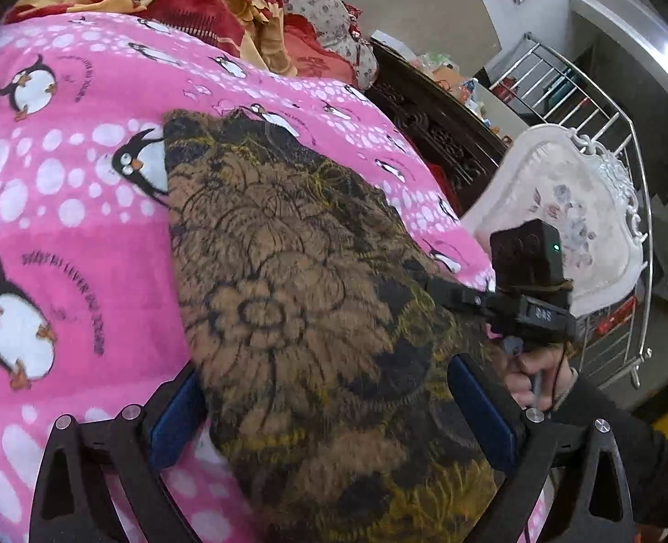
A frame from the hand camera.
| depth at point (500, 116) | 1561 mm |
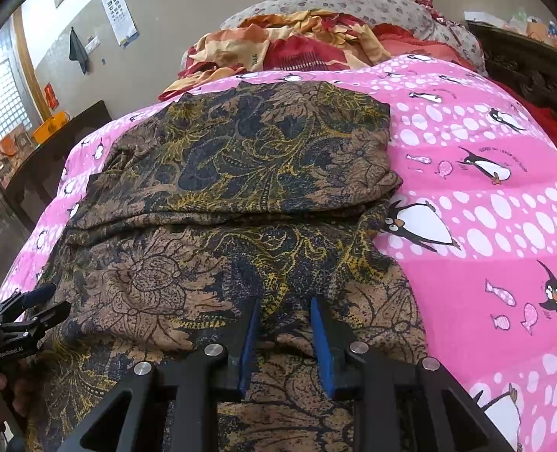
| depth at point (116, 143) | 324 mm |
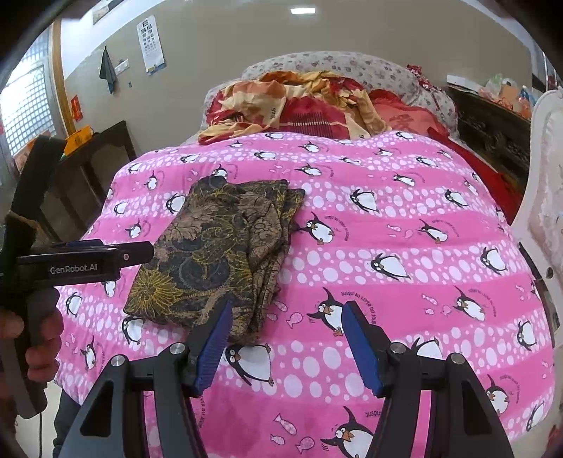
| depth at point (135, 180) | 465 mm |
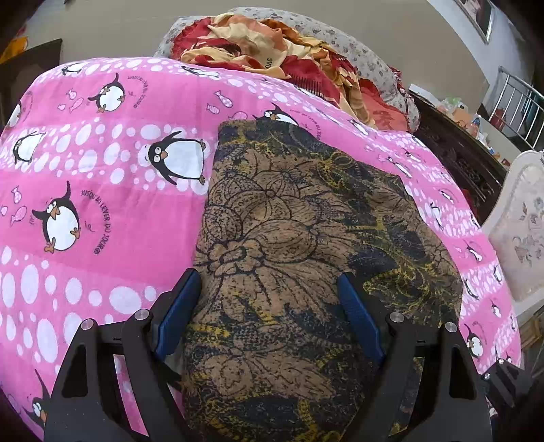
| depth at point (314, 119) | 225 mm |
